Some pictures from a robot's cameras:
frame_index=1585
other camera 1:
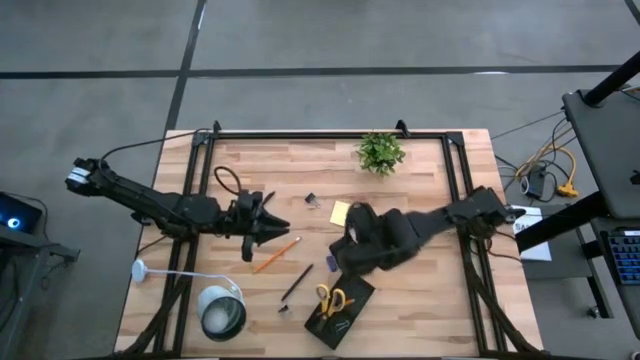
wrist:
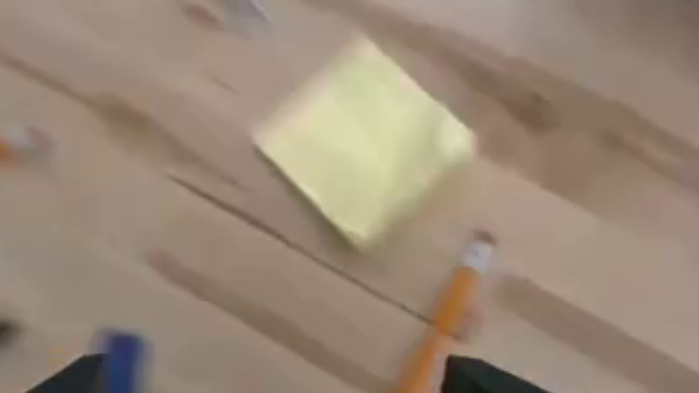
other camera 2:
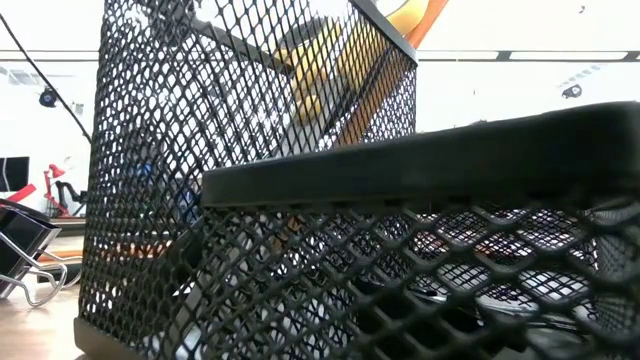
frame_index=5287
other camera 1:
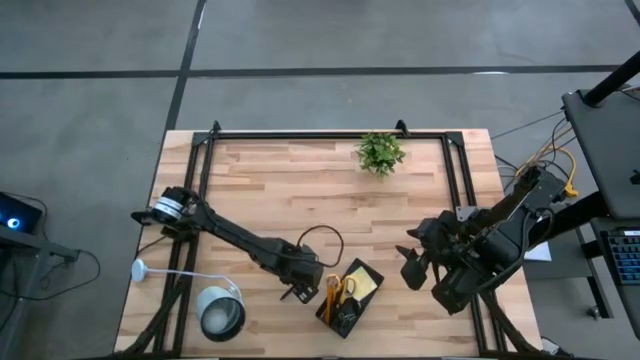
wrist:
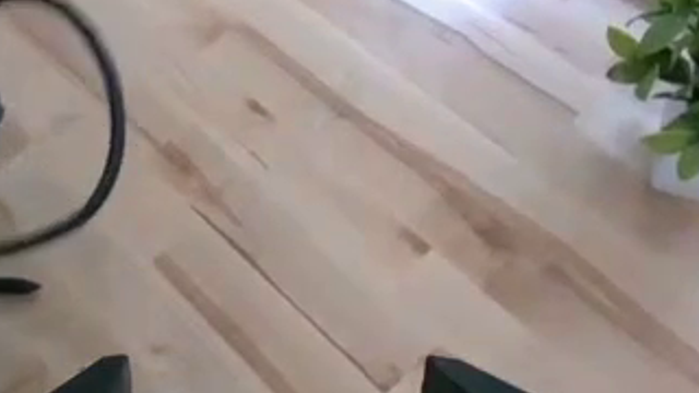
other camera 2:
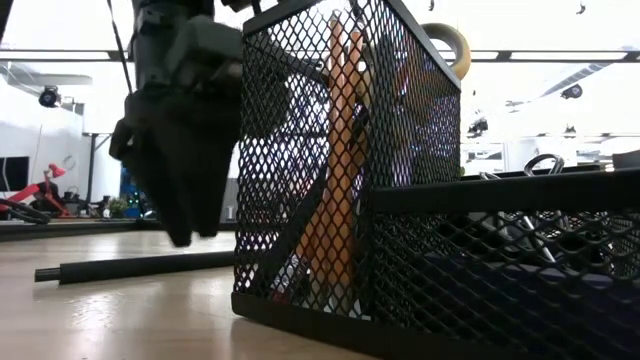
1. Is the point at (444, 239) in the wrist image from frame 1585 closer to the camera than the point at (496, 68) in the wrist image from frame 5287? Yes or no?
Yes.
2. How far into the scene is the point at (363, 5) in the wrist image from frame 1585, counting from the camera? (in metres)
0.387 metres.
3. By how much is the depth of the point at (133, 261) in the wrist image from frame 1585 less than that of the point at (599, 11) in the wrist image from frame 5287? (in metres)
0.223 metres.
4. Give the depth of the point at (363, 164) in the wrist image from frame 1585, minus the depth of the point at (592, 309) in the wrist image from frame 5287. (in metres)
-0.074 metres.
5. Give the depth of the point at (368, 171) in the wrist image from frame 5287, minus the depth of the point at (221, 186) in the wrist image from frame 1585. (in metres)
0.120 metres.
